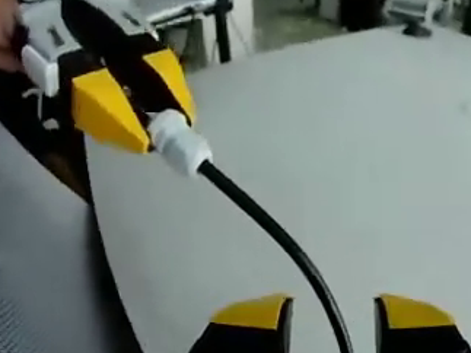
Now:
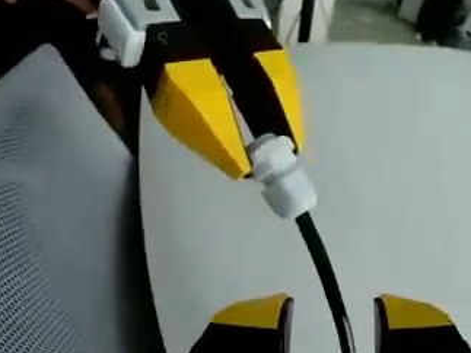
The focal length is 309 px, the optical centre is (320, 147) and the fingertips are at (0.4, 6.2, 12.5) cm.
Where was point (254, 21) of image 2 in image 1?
[141, 35]
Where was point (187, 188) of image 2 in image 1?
[139, 218]
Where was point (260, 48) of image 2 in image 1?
[147, 52]
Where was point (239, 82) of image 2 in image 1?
[133, 80]
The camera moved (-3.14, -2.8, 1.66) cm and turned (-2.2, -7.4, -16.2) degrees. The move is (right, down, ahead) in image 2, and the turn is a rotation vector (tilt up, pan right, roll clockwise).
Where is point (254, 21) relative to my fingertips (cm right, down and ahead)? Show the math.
In image 1: (141, 35)
Lens distortion: too large to triangulate
Depth ≈ 13.8 cm
Right of the camera ≈ -3.2 cm
Down from the camera ≈ -6.1 cm
From the fingertips = (right, down, depth) - fingertips = (-3.2, -6.1, 13.8) - (0.4, 6.2, 12.5) = (-3.6, -12.3, 1.3) cm
Between the fingers? no
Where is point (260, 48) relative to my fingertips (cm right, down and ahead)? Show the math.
In image 1: (147, 52)
Lens distortion: too large to triangulate
Depth ≈ 13.2 cm
Right of the camera ≈ -2.7 cm
Down from the camera ≈ -4.4 cm
From the fingertips = (right, down, depth) - fingertips = (-2.7, -4.4, 13.2) - (0.4, 6.2, 12.5) = (-3.1, -10.6, 0.7) cm
Between the fingers? no
